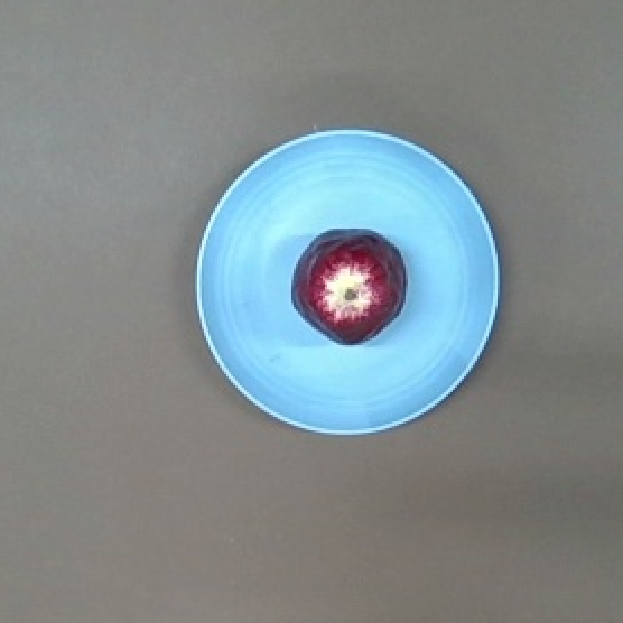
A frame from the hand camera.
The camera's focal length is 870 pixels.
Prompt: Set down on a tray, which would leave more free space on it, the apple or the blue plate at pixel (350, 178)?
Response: the apple

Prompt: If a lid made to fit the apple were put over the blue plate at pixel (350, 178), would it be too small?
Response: yes

